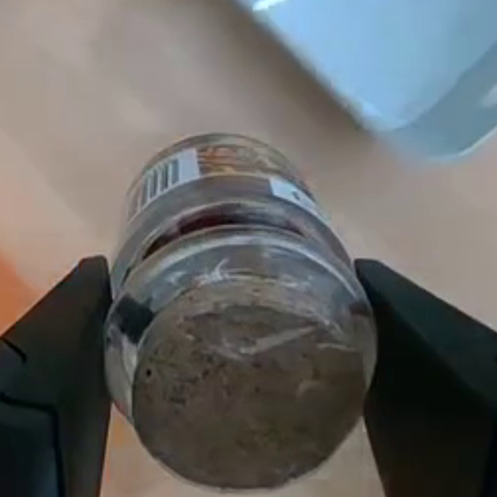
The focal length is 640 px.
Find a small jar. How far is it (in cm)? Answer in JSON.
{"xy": [241, 322], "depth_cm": 7.6}
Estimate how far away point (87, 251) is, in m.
0.321
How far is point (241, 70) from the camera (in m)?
0.309
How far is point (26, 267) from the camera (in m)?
0.324
